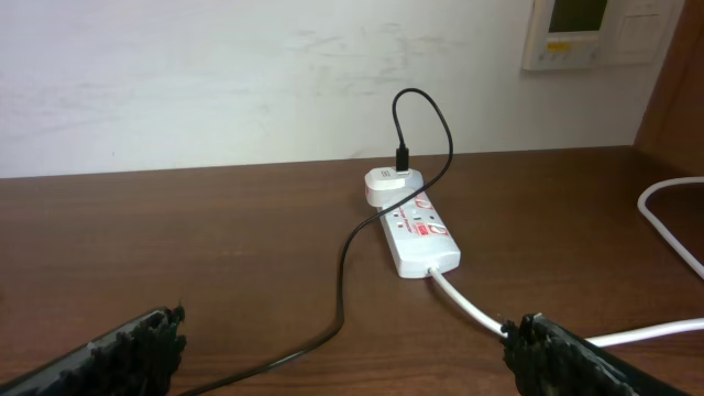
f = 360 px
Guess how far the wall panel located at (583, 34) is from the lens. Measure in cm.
54.2 cm
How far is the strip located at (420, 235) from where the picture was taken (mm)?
387 mm
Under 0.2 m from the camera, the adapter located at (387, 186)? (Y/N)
N
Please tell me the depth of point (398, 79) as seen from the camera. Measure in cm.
58.0 cm
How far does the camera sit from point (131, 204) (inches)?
20.8 in
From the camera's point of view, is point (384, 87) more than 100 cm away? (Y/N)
N
